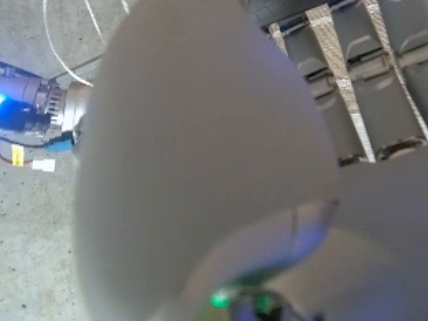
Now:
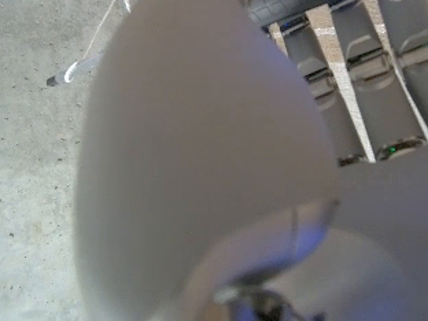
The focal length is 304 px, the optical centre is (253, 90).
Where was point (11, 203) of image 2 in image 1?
[24, 271]
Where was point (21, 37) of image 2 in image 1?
hidden
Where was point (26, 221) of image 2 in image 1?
[39, 290]
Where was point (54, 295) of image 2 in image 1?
out of view
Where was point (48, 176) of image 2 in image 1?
[62, 240]
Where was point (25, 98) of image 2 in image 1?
hidden
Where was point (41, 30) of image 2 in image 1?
hidden
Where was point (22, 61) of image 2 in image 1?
hidden
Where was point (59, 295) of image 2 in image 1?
out of view
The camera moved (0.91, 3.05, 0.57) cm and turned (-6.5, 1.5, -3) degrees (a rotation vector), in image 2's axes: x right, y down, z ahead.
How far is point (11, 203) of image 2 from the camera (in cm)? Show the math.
Match in image 1: (24, 271)
Lens distortion: small, but non-square pixels can throw off triangulation
Depth by eye ~ 75.5 cm
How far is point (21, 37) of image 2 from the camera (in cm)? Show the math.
Match in image 1: hidden, so can't triangulate
Depth by eye ~ 74.9 cm
